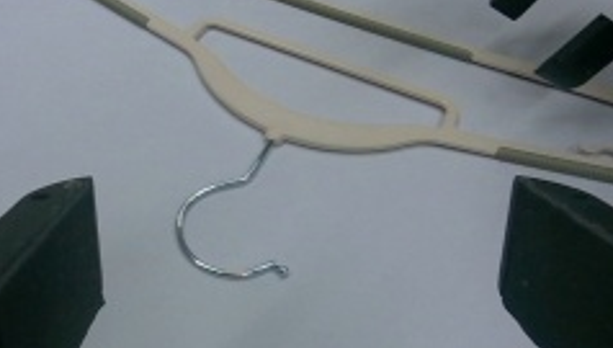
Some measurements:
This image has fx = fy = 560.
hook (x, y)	(181, 222)
